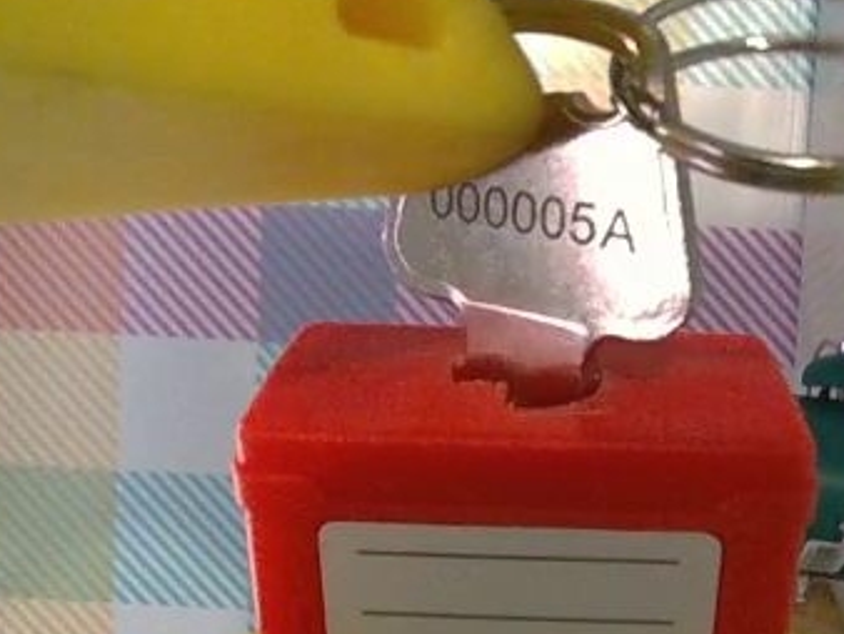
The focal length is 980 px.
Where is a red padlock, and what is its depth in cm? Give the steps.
Location: (530, 607)
Edge pixels: (261, 617), (788, 631)
Size in pixels = √((788 − 261)² + (631 − 617)²) = 527 px
Physical size ≈ 3.6 cm
Depth = focal length × physical size / size in pixels = 980 × 3.6 / 527 = 6.7 cm
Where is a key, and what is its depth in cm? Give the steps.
Location: (563, 253)
Edge pixels: (461, 318), (678, 170)
Size in pixels = √((678 − 461)² + (318 − 170)²) = 263 px
Physical size ≈ 1.9 cm
Depth = focal length × physical size / size in pixels = 980 × 1.9 / 263 = 7.1 cm
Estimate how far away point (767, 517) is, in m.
0.06
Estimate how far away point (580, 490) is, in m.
0.06
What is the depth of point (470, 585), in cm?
6.5
